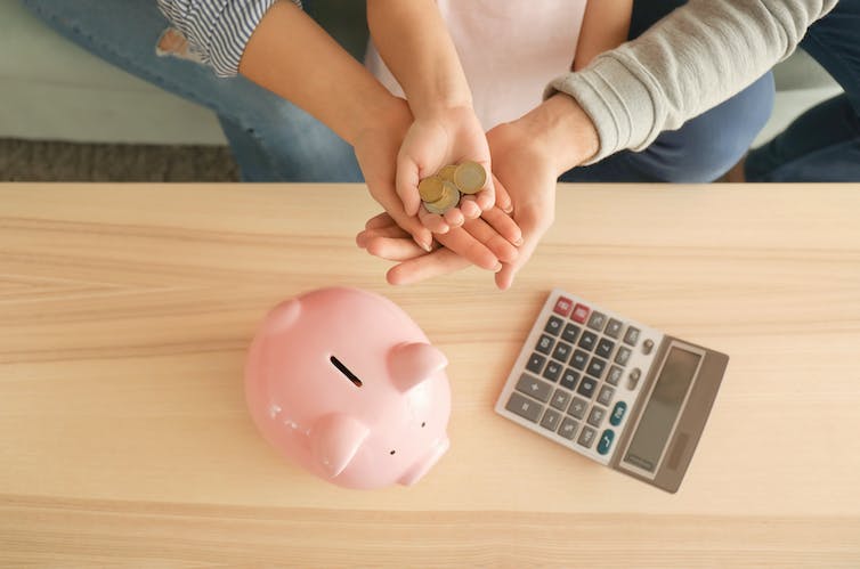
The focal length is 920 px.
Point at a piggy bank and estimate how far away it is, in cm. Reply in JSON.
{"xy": [350, 389], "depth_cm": 67.4}
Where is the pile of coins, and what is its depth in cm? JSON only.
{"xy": [451, 186], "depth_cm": 76.8}
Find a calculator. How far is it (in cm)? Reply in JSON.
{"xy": [613, 389], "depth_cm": 77.8}
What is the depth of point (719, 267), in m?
0.821
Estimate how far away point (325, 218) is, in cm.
83.3
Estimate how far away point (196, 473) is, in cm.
75.2
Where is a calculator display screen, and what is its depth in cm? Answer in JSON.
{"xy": [663, 408], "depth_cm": 77.1}
